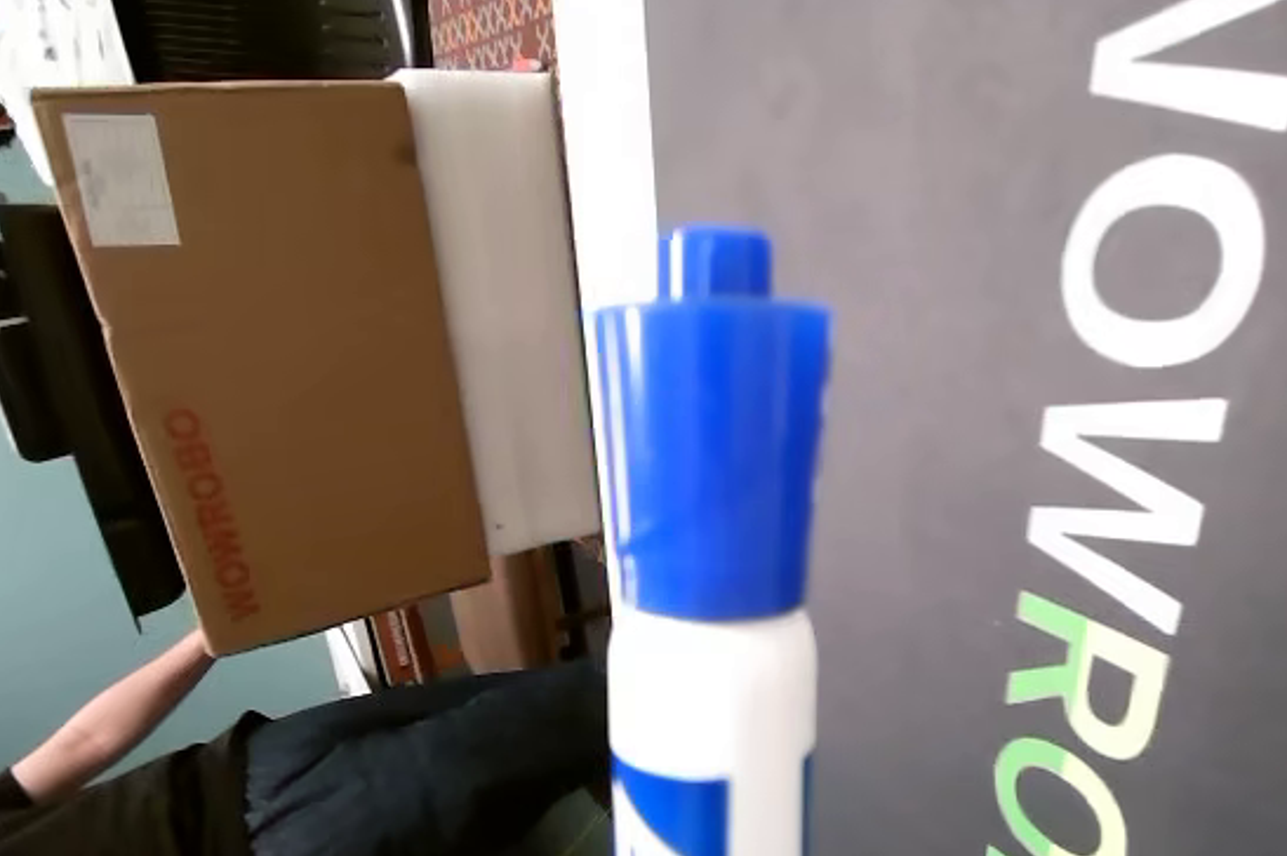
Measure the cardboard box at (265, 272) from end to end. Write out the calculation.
Real size ≈ 35.8 cm
Edge pixels: (214, 84), (357, 613)
Size in the image = √((357 − 214)² + (613 − 84)²) = 548 px
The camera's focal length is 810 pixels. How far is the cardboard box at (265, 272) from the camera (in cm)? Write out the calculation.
Distance from the camera = focal length × real size / size in the image = 810 × 35.8 / 548 = 52.9 cm
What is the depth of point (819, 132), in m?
0.221
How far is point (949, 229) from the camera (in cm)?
19.4
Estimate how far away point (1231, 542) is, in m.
0.158
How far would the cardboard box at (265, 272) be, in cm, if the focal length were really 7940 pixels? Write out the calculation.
Distance from the camera = focal length × real size / size in the image = 7940 × 35.8 / 548 = 518.7 cm
